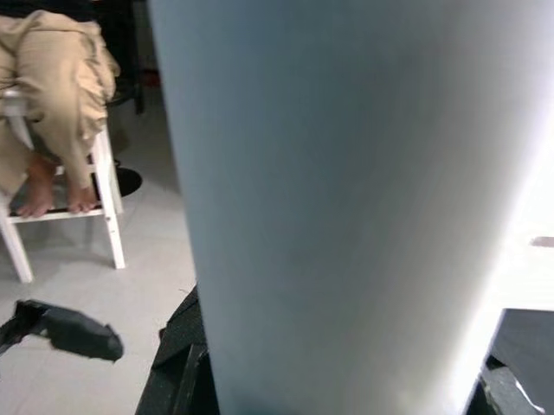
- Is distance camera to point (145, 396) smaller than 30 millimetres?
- Nope
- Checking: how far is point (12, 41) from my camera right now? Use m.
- About 0.980 metres
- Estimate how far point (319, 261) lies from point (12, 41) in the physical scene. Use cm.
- About 128.7 centimetres
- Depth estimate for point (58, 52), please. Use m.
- About 0.966 metres
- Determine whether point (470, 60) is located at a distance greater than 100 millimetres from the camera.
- Nope
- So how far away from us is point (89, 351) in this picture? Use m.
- About 0.231 metres
